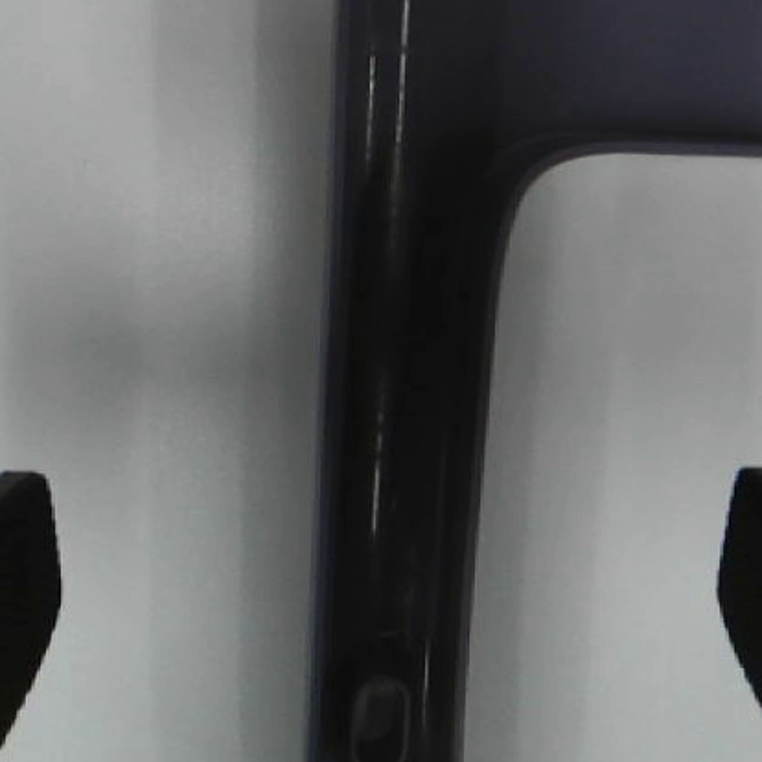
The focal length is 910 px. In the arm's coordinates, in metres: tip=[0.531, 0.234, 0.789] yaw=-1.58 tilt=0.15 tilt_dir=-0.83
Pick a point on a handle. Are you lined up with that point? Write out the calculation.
Handle: at (405, 357)
Spot straight below the gripper: (351, 370)
Error right in the picture: about 0.011 m
Error up in the picture: about 0.002 m
Picture right, in the arm's axes = (cos(yaw), sin(yaw)) = (cos(-1.58), sin(-1.58)) = (-0.009, -1.000)
Picture up, in the arm's axes = (-sin(yaw), cos(yaw)) = (1.000, -0.009)
Move = error right * picture right + error up * picture up = 0.011 * (-0.009, -1.000) + 0.002 * (1.000, -0.009) = (0.002, -0.011) m
New position = tip + move = (0.531, 0.234) + (0.002, -0.011) = (0.533, 0.223) m
Length of the move = sqrt(0.002^2 + (-0.011)^2) = 0.011 m
Lined up (within 0.02 m)? 0.011 < 0.02, so yes
